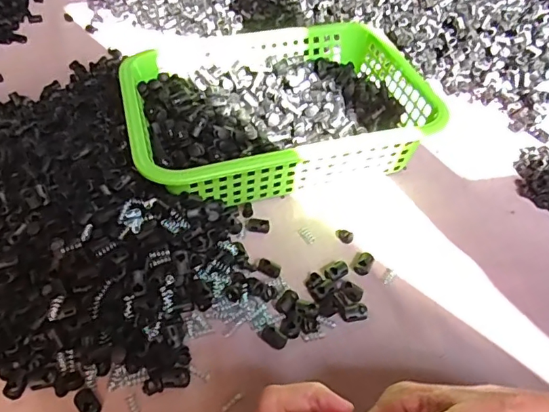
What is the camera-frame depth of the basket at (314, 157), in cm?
53.3
